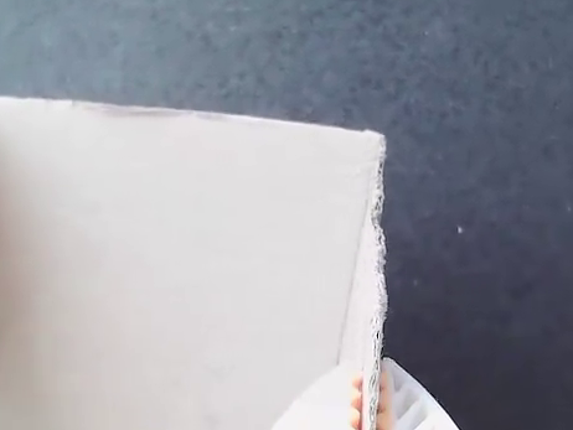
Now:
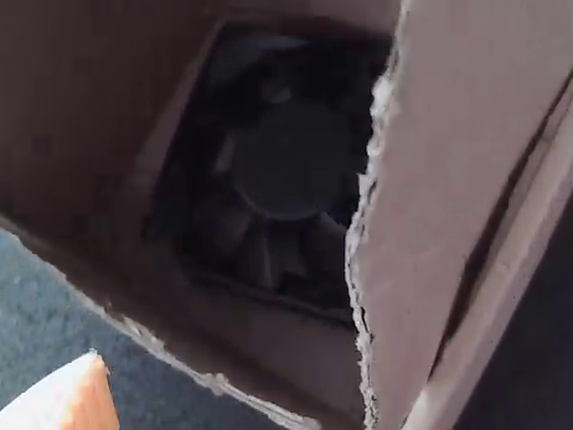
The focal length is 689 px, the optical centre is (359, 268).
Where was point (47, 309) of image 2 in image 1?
out of view
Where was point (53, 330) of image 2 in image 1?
out of view
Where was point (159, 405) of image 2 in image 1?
out of view
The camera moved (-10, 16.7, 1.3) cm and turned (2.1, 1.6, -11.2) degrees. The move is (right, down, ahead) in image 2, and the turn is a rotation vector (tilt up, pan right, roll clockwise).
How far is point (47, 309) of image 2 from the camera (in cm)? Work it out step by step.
In image 1: out of view, so can't triangulate
Depth ≈ 27.6 cm
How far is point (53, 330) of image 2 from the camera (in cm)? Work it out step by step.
In image 1: out of view, so can't triangulate
Depth ≈ 27.3 cm
